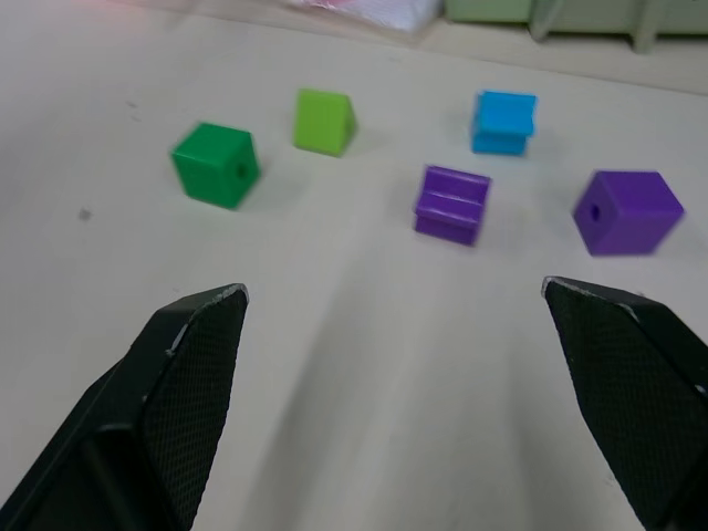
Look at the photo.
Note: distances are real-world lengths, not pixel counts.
So how far is the spot at 177,373 from the spot at 664,410? A rough figure will do. Answer in a sentence. The spot at 177,373 and the spot at 664,410 sit about 3 inches from each other.
So how far is the spot at 680,416 from the spot at 644,21? A rough figure will do. Answer in a sentence. The spot at 680,416 and the spot at 644,21 sit about 15 inches from each other.
So how far is the spot at 499,166 from the spot at 395,406? A rough figure will do. Answer in a sentence. The spot at 499,166 and the spot at 395,406 sit about 6 inches from each other.
By what amount is the spot at 499,166 deeper than the spot at 177,373? A rough figure will do. Answer in a sentence. The front-to-back separation from the spot at 177,373 back to the spot at 499,166 is 7 inches.
How far away from the viewer does the spot at 395,406 sit? A rough figure will do. Answer in a sentence. Looking through the camera, the spot at 395,406 is about 6 inches away.
